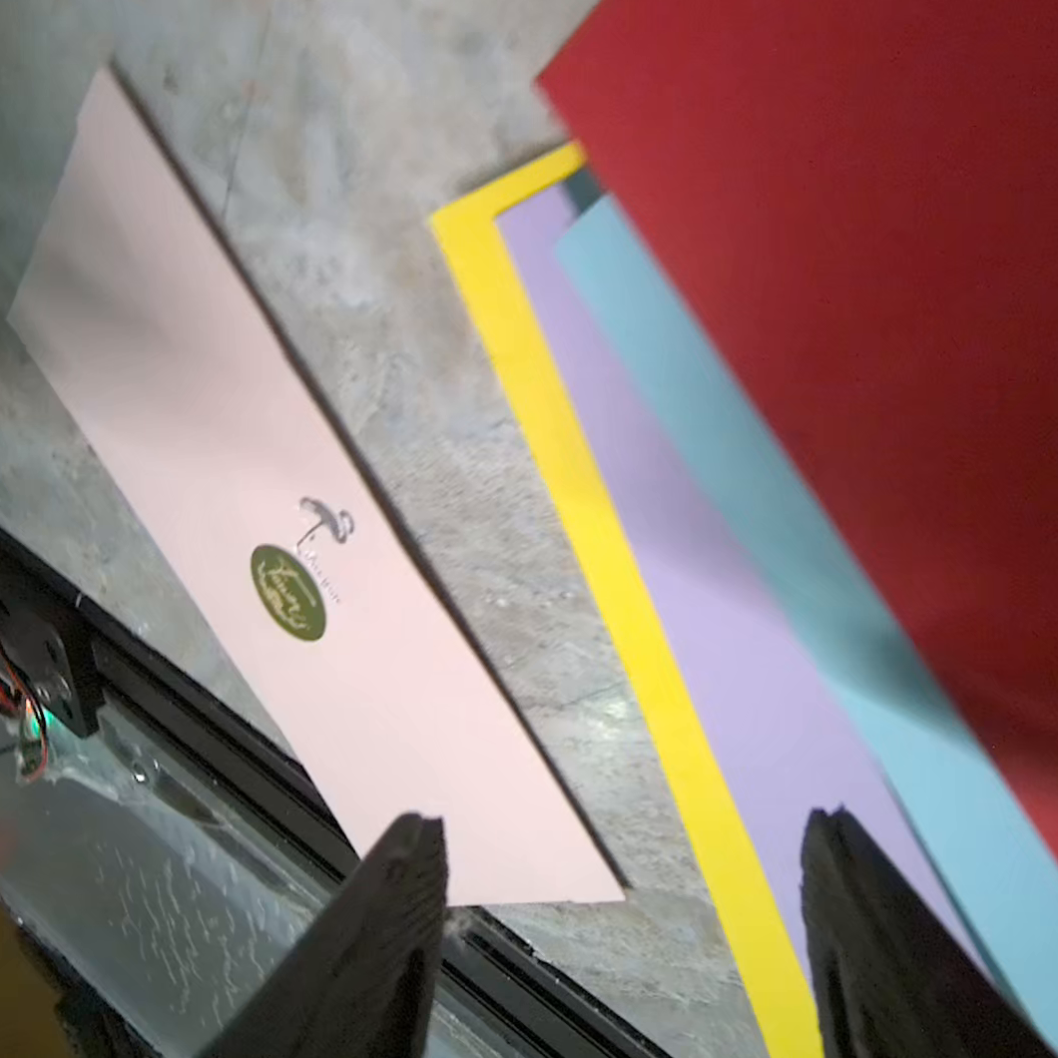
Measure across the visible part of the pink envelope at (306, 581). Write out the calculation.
True size ≈ 21.8 cm
Edge pixels: (57, 191), (512, 903)
Size in pixels = sqrt((512 - 57)^2 + (903 - 191)^2) = 845 px
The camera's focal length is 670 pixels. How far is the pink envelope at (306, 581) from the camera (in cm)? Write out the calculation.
Depth = focal length * true size / size in pixels = 670 * 21.8 / 845 = 17.3 cm
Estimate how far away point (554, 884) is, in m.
0.189
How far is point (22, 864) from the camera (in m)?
0.477
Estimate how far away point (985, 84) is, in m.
0.079
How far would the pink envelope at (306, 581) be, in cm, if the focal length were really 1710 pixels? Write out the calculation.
Depth = focal length * true size / size in pixels = 1710 * 21.8 / 845 = 44.1 cm
